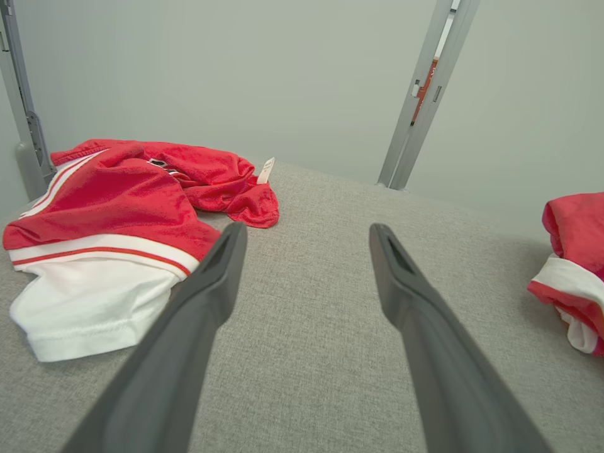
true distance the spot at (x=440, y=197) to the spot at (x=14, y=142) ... 1017 mm.
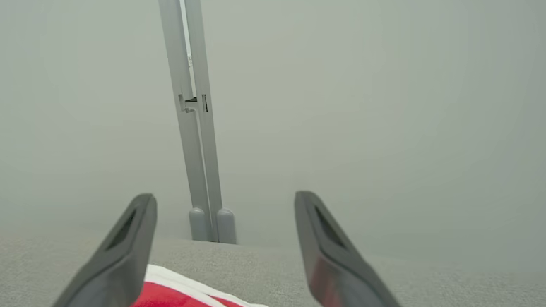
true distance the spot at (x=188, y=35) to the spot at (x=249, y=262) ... 455 mm.
